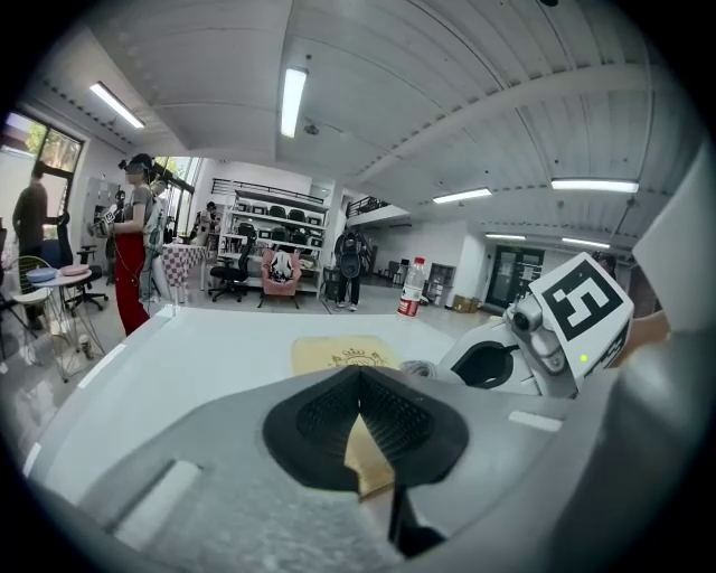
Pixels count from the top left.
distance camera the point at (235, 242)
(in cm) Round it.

About 272 cm

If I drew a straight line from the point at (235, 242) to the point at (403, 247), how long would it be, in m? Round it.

About 5.07 m

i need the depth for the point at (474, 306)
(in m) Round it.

About 4.81 m

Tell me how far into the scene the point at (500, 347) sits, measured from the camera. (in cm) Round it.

About 13 cm

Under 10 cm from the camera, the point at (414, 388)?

Yes

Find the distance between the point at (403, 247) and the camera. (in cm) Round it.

About 589 cm

